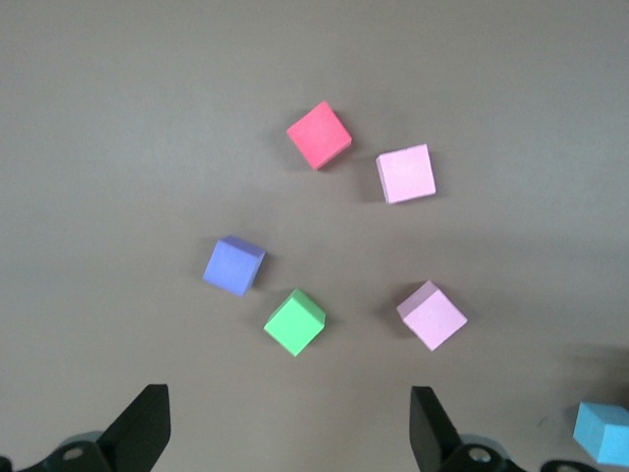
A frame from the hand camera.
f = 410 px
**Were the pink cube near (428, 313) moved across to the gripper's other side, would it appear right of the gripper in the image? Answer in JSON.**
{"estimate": "no"}

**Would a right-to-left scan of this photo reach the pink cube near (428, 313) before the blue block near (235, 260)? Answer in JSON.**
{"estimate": "yes"}

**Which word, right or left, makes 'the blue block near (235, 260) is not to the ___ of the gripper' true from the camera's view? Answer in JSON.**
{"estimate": "right"}

